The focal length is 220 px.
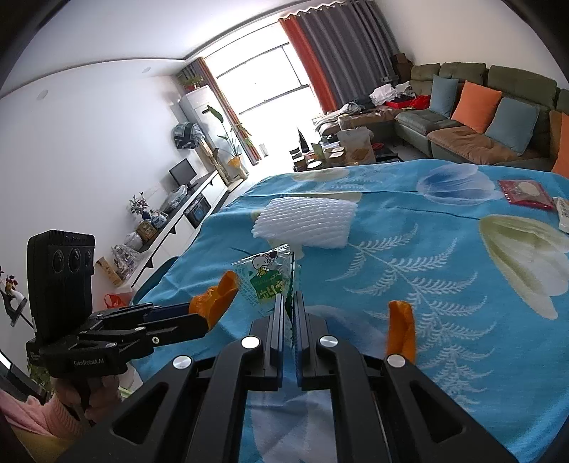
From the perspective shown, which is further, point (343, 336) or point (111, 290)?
point (111, 290)

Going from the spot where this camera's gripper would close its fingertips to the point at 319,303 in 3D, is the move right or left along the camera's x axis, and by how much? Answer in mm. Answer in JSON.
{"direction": "right", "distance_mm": 25}

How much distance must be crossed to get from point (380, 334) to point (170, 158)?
294.0 cm

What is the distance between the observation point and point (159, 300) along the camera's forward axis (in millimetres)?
271

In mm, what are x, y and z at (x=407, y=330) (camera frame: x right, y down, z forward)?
(72, 50, 110)

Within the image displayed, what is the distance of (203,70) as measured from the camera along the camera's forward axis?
94.80 inches

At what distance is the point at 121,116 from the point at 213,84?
1633mm

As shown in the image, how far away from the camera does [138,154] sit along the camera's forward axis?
183.8 centimetres

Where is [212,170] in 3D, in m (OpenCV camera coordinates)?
(-1.094, -1.135, 2.949)

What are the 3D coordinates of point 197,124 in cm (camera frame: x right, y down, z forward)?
(-130.8, -178.8, 262.0)

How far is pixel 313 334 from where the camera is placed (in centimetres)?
8.9

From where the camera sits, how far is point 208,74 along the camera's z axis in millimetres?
2472

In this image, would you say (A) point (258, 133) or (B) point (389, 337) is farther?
(A) point (258, 133)

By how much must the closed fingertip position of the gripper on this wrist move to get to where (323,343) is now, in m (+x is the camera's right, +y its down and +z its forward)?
(0.013, 0.002, -0.049)

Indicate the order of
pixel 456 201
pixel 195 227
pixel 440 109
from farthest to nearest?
pixel 195 227
pixel 440 109
pixel 456 201

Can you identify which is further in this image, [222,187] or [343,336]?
[222,187]

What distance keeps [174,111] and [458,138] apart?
11.238 ft

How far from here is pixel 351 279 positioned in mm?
174

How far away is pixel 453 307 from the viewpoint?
0.115m

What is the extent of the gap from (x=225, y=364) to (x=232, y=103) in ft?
13.114

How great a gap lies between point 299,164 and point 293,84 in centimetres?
289.3

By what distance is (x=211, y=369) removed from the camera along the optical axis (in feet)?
0.233

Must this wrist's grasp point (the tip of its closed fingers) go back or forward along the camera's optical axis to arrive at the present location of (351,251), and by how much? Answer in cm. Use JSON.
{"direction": "forward", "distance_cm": 7.0}

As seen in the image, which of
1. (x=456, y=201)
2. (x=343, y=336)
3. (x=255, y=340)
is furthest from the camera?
(x=456, y=201)

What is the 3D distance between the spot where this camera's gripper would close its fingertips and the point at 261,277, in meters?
0.028

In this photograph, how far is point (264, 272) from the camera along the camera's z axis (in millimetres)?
142

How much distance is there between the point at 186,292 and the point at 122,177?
217.2 cm
